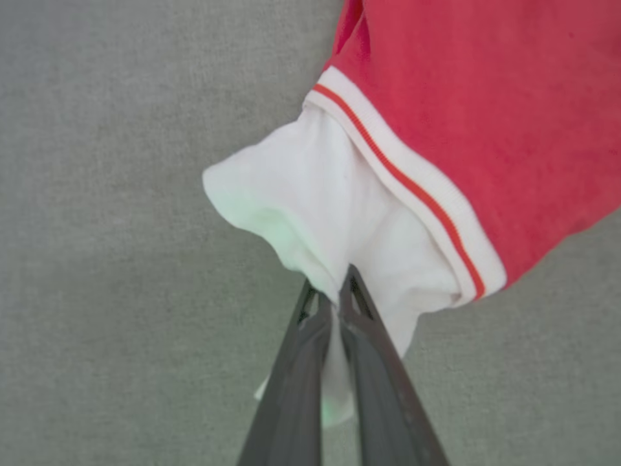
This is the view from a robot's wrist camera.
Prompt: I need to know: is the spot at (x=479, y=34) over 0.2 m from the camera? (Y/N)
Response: N

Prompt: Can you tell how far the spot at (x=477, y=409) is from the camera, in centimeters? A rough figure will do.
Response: 15

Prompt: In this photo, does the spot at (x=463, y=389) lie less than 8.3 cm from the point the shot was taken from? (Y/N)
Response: N

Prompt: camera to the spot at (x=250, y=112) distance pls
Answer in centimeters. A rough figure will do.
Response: 17

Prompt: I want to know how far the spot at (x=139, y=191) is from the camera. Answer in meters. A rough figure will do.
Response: 0.18

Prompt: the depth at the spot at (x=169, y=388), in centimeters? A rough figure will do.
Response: 18

